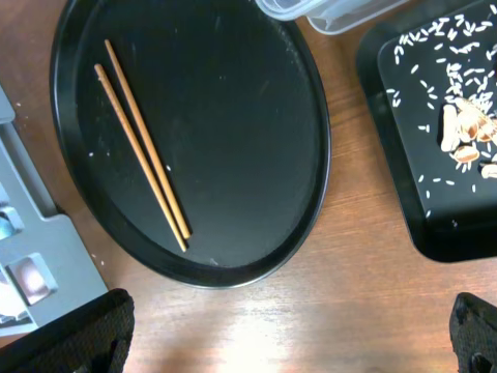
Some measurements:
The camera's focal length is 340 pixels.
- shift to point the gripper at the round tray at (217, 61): left 0.07 m and up 0.05 m
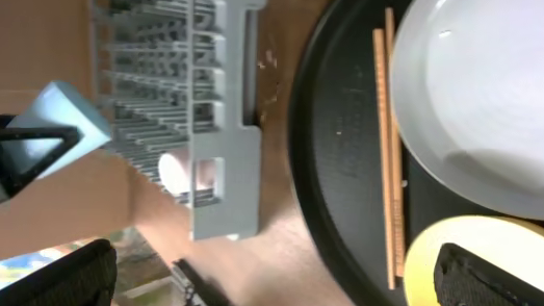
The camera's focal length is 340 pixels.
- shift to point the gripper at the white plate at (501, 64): right 0.16 m and up 0.02 m
